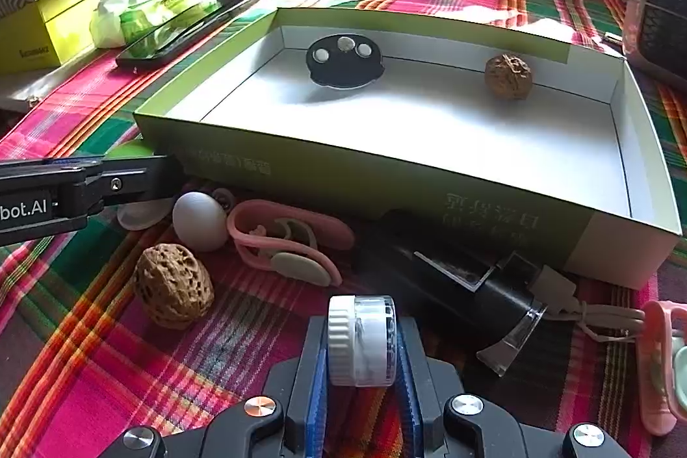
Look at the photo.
Q: How wide is the small white-capped jar, for grasping purposes (cm)?
A: 1.9 cm
Q: Which is farther away in this picture, the small white-capped jar or the black disc?
A: the black disc
Q: Length of the straight line joining the small white-capped jar at (361, 342) and the black disc at (344, 61) (cm)?
A: 17.7 cm
